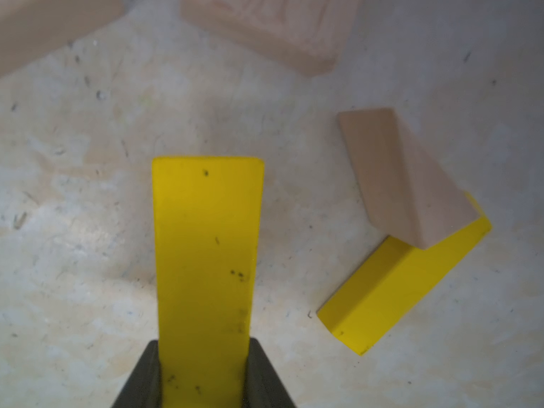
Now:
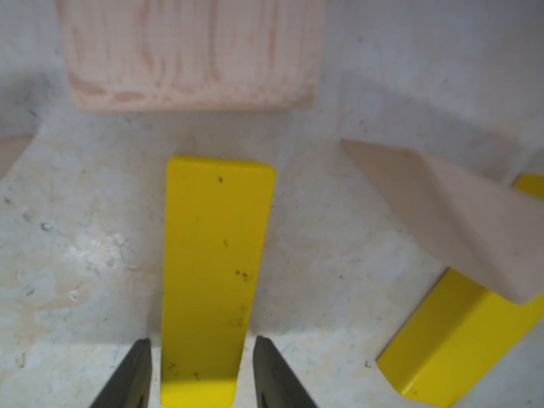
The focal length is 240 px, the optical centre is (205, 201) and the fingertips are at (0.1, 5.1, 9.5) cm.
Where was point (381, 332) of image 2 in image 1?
[326, 287]
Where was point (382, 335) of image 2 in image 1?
[326, 289]
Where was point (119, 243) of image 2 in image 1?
[156, 134]
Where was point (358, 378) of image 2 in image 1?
[300, 327]
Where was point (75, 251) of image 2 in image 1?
[116, 128]
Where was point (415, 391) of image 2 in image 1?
[342, 332]
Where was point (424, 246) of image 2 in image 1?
[371, 217]
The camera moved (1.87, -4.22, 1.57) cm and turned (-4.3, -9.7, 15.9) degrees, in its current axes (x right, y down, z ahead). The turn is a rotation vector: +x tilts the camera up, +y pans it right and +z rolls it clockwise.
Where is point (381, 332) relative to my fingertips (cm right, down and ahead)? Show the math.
Same point in image 1: (326, 287)
Lens distortion: small
Corrected for the turn = (326, 287) rotated by (4.3, 9.7, -15.9) degrees = (398, 231)
Shift in y = 231 - 332 = -101 px
Pixels from centre = 231 - 201 = 30 px
Depth = (focal length * move down - pixels from centre * move ahead) / shift = (240 * (-4.22) - 30 * 1.57) / (-101) = (-1012.8 - 47.1) / (-101) = -1059.9 / (-101) = 10.5 cm
Right of the camera ≈ 7.8 cm
Down from the camera ≈ 5.4 cm
From the fingertips = (right, down, depth) - fingertips = (7.8, 5.4, 10.5) - (0.1, 5.1, 9.5) = (7.7, 0.3, 1.0) cm
Is that point where the fingertips would close? no
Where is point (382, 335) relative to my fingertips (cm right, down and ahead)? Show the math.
Same point in image 1: (326, 289)
Lens distortion: small
Corrected for the turn = (326, 289) rotated by (4.3, 9.7, -15.9) degrees = (399, 233)
Shift in y = 233 - 335 = -102 px
Pixels from centre = 233 - 201 = 32 px
Depth = (focal length * move down - pixels from centre * move ahead) / shift = (240 * (-4.22) - 32 * 1.57) / (-102) = (-1012.8 - 50.24) / (-102) = -1063.04 / (-102) = 10.4 cm
Right of the camera ≈ 7.7 cm
Down from the camera ≈ 5.4 cm
From the fingertips = (right, down, depth) - fingertips = (7.7, 5.4, 10.4) - (0.1, 5.1, 9.5) = (7.6, 0.3, 0.9) cm
Is that point where the fingertips would close? no
